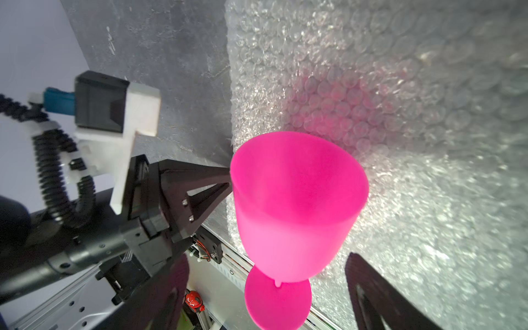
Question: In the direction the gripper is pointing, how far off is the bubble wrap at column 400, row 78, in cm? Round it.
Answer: Roughly 5 centimetres.

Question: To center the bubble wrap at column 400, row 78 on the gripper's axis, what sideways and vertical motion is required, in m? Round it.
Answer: Right 0.07 metres and up 0.08 metres.

